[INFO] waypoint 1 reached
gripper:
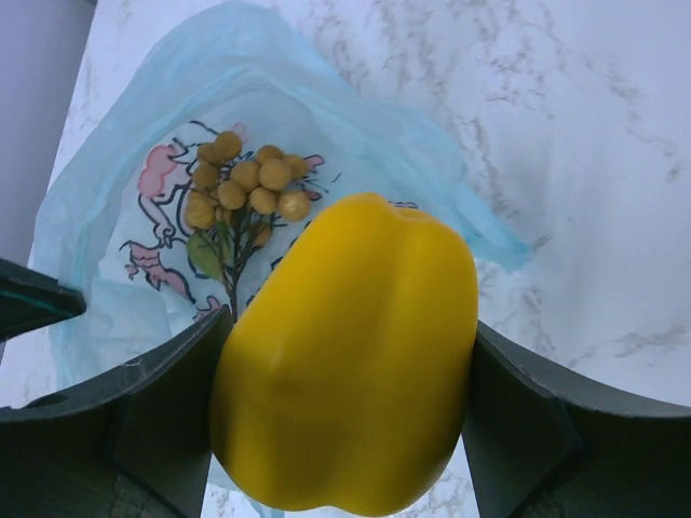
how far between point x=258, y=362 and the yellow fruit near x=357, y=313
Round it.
3 cm
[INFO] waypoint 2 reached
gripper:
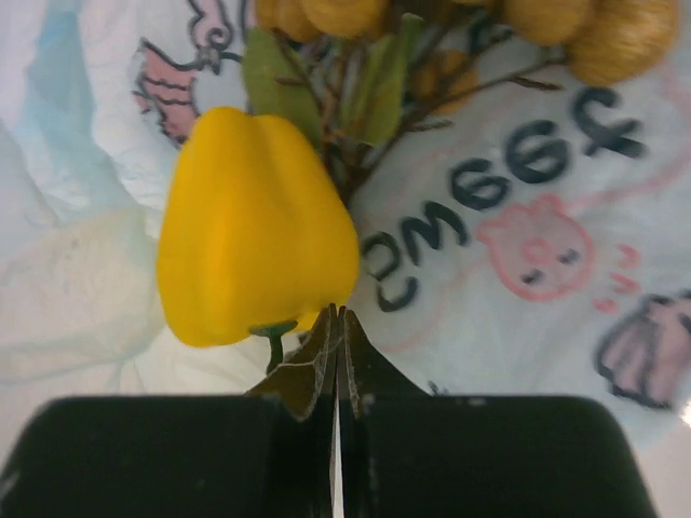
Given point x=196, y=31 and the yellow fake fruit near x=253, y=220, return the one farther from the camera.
Point x=196, y=31
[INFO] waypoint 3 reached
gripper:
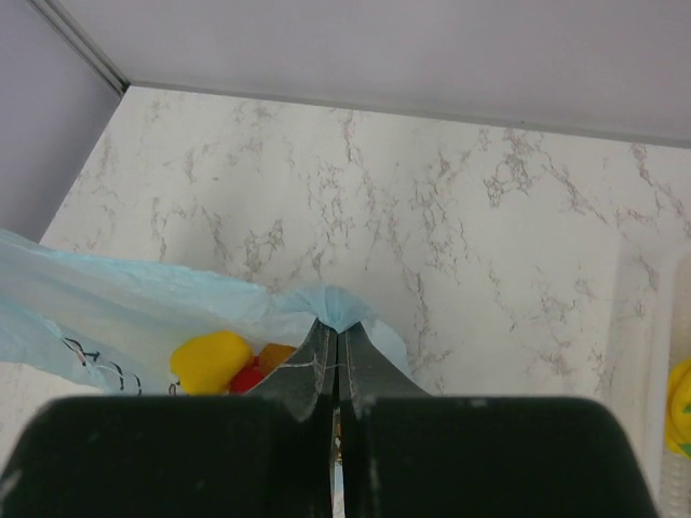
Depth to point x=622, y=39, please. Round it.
47 cm
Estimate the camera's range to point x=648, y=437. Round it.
45 cm
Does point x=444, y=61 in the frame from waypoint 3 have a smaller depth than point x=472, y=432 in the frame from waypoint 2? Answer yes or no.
No
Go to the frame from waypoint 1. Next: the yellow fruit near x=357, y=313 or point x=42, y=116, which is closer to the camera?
The yellow fruit near x=357, y=313
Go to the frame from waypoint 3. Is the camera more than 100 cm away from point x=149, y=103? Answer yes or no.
No
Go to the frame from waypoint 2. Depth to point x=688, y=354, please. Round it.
13 cm
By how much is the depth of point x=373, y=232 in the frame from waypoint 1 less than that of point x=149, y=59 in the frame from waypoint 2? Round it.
12 cm
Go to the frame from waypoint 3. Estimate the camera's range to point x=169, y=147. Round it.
76 cm
